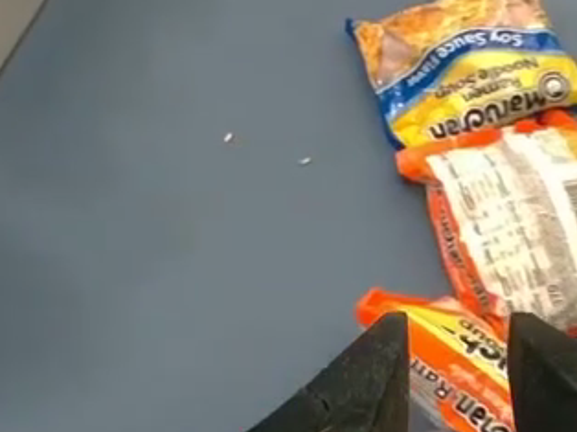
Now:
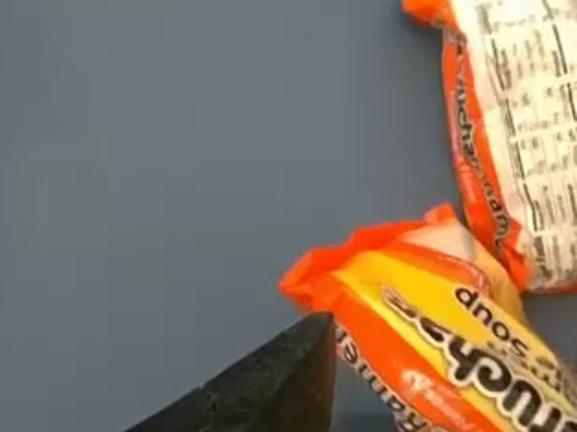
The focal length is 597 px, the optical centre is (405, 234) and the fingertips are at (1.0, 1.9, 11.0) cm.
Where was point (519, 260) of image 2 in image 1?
[499, 321]
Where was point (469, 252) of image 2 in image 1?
[465, 312]
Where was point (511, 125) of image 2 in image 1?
[479, 232]
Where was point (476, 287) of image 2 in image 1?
[472, 322]
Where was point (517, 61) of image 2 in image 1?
[476, 192]
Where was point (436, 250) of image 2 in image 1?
[444, 308]
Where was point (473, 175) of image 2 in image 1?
[459, 272]
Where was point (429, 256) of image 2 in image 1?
[440, 310]
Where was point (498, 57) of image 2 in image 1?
[464, 191]
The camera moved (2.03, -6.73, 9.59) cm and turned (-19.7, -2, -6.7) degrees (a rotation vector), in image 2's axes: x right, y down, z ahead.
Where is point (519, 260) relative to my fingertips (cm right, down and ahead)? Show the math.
Match in image 1: (499, 321)
Lens distortion: small
Without the rotation = (499, 321) rotated by (19.7, 2, 6.7) degrees = (523, 126)
Parallax in y = 126 - 260 = -134 px
Pixels from centre = 126 - 234 = -108 px
Depth = (focal length × move down - pixels from centre × move ahead) / parallax = (597 × (-6.73) - (-108) × 9.59) / (-134) = (-4017.81 - (-1035.72)) / (-134) = -2982.09 / (-134) = 22.3 cm
Right of the camera = (x - centre x) × depth / focal length = (519 - 405) × 22.3 / 597 = 4.3 cm
Down from the camera = (y - centre y) × depth / focal length = (260 - 234) × 22.3 / 597 = 1.0 cm
From the fingertips = (right, down, depth) - fingertips = (4.3, 1.0, 22.3) - (1.0, 1.9, 11.0) = (3.3, -0.9, 11.3) cm
Would closing now pinch that exact spot? no
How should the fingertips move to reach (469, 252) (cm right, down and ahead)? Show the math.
Match in image 1: (465, 312)
Lens distortion: small
Without the rotation = (465, 312) rotated by (19.7, 2, 6.7) degrees = (490, 113)
Parallax in y = 113 - 252 = -139 px
Pixels from centre = 113 - 234 = -121 px
Depth = (focal length × move down - pixels from centre × move ahead) / parallax = (597 × (-6.73) - (-121) × 9.59) / (-139) = (-4017.81 - (-1160.39)) / (-139) = -2857.42 / (-139) = 20.6 cm
Right of the camera = (x - centre x) × depth / focal length = (469 - 405) × 20.6 / 597 = 2.2 cm
Down from the camera = (y - centre y) × depth / focal length = (252 - 234) × 20.6 / 597 = 0.6 cm
From the fingertips = (right, down, depth) - fingertips = (2.2, 0.6, 20.6) - (1.0, 1.9, 11.0) = (1.2, -1.3, 9.6) cm
Would closing now pinch that exact spot? no
